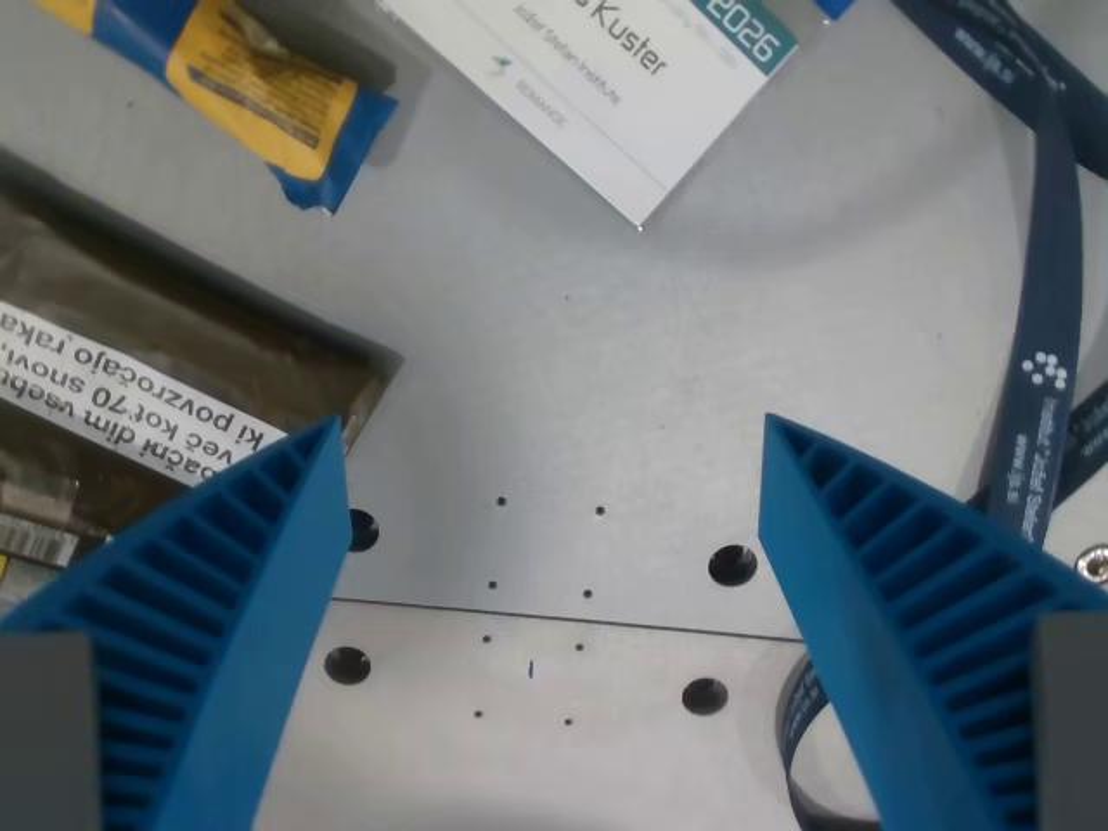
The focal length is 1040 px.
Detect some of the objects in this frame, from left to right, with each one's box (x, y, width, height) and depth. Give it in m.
1. yellow blue snack wrapper: [38, 0, 358, 213]; 0.294 m
2. white name badge: [383, 0, 413, 225]; 0.318 m
3. dark blue lanyard: [777, 0, 331, 831]; 0.359 m

